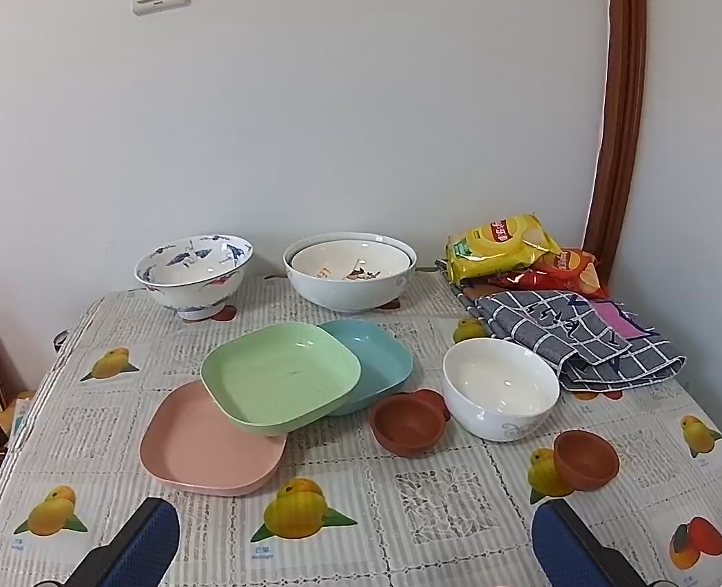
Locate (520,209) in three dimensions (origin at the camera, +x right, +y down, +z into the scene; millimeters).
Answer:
(306, -173, 778)

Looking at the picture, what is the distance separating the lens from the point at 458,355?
437 mm

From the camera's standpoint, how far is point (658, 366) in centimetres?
46.0

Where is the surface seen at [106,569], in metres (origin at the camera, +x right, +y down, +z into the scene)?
(-0.054, 0.054, 0.063)

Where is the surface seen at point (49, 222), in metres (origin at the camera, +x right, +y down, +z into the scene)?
(-0.552, -0.160, 0.608)

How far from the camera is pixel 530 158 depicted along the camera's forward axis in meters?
0.736

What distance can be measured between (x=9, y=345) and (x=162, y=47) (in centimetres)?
65.4

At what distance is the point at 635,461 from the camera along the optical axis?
360mm

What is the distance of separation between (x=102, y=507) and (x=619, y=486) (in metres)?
0.509

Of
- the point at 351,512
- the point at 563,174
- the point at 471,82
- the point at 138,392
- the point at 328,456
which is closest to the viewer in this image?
the point at 351,512

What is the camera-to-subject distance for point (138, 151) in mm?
607

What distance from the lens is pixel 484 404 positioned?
442mm

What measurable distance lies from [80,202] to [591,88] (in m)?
0.958

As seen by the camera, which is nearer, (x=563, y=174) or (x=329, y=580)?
(x=329, y=580)

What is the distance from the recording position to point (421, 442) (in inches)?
14.26

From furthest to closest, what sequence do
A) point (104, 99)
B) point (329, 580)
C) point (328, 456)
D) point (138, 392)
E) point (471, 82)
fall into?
point (471, 82) > point (104, 99) > point (138, 392) > point (328, 456) > point (329, 580)

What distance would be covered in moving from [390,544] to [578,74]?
2.754 ft

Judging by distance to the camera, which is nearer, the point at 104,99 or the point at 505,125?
the point at 104,99

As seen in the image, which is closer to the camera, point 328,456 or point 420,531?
point 420,531

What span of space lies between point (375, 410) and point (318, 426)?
0.208 feet

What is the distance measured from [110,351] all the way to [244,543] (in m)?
0.373

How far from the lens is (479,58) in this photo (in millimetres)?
641

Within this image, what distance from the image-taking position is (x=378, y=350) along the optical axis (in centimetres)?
50.6
